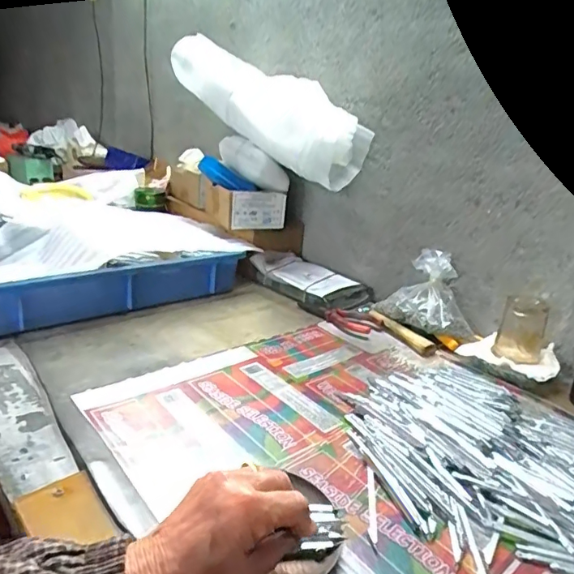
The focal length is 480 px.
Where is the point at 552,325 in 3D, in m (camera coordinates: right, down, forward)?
(0.358, 0.052, 0.649)

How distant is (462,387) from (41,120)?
1.594 metres

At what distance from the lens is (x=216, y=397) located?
1.783 ft

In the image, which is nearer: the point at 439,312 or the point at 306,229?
the point at 439,312

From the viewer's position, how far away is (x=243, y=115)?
0.848 meters

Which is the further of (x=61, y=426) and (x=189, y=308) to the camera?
(x=189, y=308)

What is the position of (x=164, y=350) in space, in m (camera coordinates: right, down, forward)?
(-0.161, 0.084, 0.634)

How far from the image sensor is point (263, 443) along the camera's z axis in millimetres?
481

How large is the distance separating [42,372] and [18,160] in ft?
3.824

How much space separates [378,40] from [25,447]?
733 millimetres

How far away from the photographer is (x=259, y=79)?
2.647ft

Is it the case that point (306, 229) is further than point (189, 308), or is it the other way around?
point (306, 229)

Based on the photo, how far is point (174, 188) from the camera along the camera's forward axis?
1.052 m

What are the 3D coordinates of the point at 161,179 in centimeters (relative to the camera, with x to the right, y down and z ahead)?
(-27.7, -23.8, 106.6)

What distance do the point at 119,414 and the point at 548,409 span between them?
491 mm

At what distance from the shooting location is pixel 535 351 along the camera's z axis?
0.643 metres

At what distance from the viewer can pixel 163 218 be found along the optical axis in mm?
970

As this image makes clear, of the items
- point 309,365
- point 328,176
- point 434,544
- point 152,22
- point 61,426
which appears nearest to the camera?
point 434,544

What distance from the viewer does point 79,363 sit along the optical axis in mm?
579

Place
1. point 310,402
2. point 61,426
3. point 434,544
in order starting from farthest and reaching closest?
point 310,402
point 61,426
point 434,544

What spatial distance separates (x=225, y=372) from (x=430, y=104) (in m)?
0.492

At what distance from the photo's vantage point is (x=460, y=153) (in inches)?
27.60

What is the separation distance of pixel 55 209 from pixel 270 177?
0.389 meters
